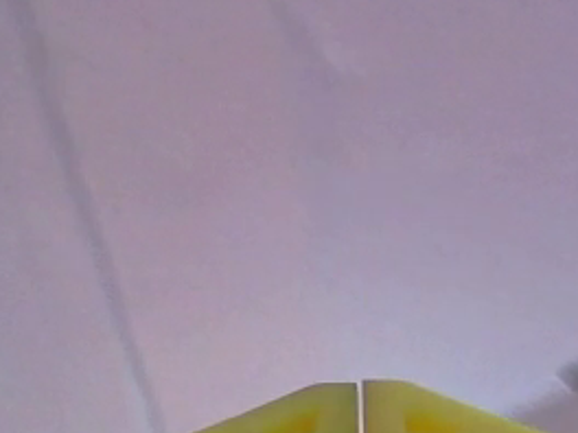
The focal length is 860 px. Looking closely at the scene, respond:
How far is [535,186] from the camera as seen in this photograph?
0.14 m

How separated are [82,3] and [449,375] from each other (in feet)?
0.31

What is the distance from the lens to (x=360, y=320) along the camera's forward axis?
0.14 metres

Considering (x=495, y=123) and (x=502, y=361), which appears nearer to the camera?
(x=495, y=123)

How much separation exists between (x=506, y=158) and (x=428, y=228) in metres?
0.02

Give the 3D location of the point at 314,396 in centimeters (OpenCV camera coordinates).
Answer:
(0.3, 1.7, 8.7)

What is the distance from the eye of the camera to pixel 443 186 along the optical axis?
0.13 metres

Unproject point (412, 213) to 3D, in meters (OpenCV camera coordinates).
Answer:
(0.019, -0.001, 0.129)

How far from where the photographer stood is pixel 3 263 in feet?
0.36

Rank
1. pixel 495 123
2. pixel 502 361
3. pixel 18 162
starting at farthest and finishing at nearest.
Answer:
pixel 502 361, pixel 495 123, pixel 18 162

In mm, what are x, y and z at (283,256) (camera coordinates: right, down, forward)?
(-1, 6, 125)

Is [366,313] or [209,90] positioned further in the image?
[366,313]

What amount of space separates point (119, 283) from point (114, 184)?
1.5cm

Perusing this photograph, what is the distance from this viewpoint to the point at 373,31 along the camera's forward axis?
4.28 inches

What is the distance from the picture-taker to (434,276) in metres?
0.14

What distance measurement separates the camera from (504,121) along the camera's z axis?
0.12m

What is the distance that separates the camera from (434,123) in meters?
0.12

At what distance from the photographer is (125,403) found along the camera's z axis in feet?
0.43

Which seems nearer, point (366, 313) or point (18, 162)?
point (18, 162)

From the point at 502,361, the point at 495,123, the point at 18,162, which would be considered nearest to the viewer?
the point at 18,162

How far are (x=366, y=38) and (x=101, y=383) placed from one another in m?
0.06

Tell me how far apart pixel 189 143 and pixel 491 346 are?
7.3 centimetres
